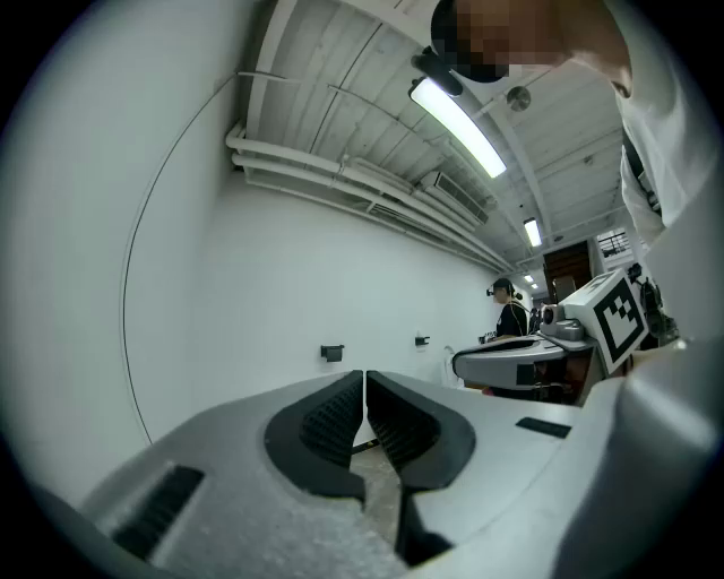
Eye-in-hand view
1. Compute the depth of the spot at x=226, y=309 in camera coordinates.
A) 1.05 m
B) 0.50 m
A) 1.05 m
2. camera to the spot at x=475, y=260 distance pls
A) 3.02 m
B) 1.94 m
A) 3.02 m
3. What's the depth of the spot at x=516, y=244 in this frame?
A) 1.45 m
B) 0.71 m
C) 2.96 m
C) 2.96 m
4. Distance of the spot at x=440, y=348 from the lens?
A) 2.10 m
B) 3.93 m
A) 2.10 m
